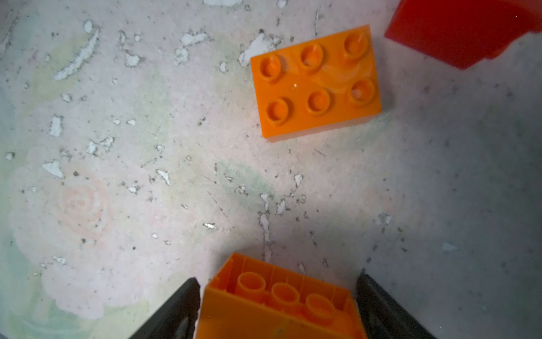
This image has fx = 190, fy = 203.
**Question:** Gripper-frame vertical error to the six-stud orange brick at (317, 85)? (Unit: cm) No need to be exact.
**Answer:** up: 8 centimeters

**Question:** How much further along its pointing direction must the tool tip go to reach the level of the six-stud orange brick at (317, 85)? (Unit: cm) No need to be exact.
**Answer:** approx. 2 centimeters

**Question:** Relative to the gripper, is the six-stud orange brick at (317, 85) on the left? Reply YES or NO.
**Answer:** NO

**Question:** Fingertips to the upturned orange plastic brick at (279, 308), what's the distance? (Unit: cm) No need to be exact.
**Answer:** approx. 2 centimeters

